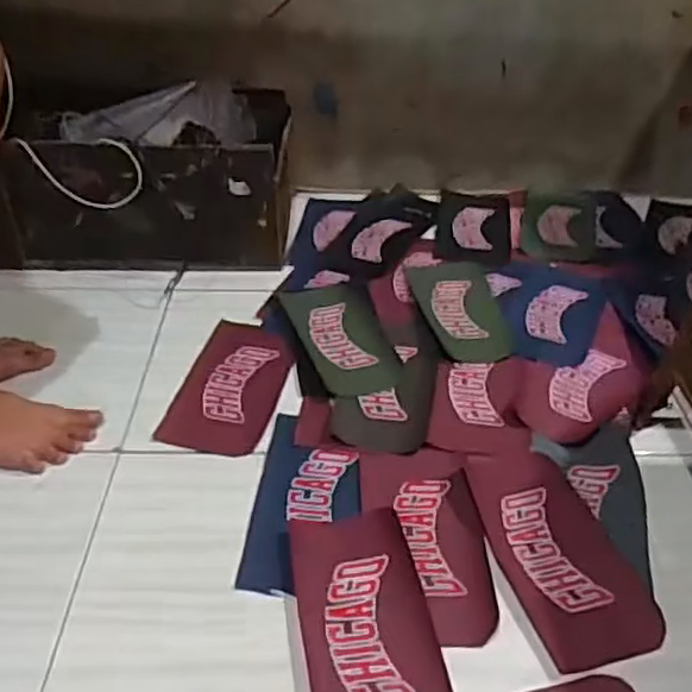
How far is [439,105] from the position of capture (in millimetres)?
1534

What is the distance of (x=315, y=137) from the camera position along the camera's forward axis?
158.0 centimetres

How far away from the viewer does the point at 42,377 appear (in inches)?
42.73

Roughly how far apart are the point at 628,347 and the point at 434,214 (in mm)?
547

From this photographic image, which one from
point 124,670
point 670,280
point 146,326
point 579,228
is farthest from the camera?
point 579,228

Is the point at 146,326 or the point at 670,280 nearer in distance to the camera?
the point at 146,326

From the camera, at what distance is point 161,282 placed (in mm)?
1349

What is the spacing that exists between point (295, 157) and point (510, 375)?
2.475 feet

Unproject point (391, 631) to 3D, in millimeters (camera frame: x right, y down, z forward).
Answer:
(49, 303, 779)

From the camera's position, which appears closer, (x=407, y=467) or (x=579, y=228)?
(x=407, y=467)

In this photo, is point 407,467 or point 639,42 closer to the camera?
point 407,467

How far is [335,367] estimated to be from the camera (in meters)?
1.13

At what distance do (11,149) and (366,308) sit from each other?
2.134ft

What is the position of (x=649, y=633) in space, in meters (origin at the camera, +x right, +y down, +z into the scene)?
(0.322, 0.304, 0.779)

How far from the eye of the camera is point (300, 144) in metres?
1.59

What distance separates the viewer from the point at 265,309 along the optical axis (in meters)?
1.26

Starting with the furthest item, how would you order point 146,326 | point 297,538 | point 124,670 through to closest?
point 146,326 > point 297,538 > point 124,670

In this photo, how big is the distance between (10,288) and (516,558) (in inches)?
37.79

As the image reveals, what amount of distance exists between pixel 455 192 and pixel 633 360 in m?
0.68

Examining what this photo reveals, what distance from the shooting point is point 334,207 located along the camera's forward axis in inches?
62.56

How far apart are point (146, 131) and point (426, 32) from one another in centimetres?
57.0

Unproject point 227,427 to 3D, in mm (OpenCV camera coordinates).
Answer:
(-165, 114, 1027)

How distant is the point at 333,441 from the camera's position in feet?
3.31
